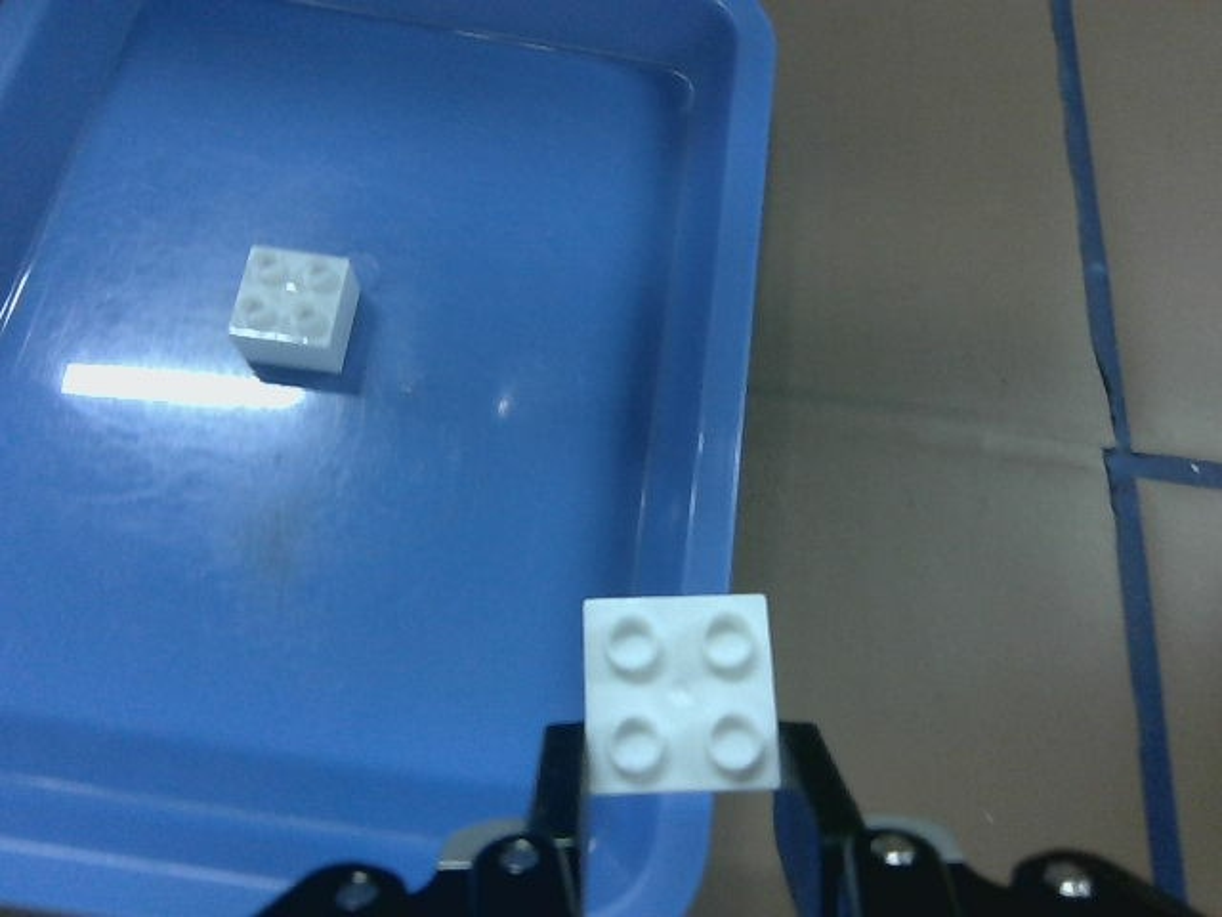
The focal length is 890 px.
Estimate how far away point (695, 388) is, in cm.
27.9
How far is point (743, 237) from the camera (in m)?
0.293
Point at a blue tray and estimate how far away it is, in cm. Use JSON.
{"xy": [291, 593], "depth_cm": 26.7}
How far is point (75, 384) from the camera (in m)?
0.284
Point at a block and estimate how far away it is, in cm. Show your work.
Position in the image: (680, 698)
Edges: (677, 596), (683, 789)
Apparent size = sqrt((683 - 677)**2 + (789 - 596)**2) = 193 px
Actual size ~ 3.1 cm
Distance = focal length * actual size / apparent size = 890 * 3.1 / 193 = 14.3 cm
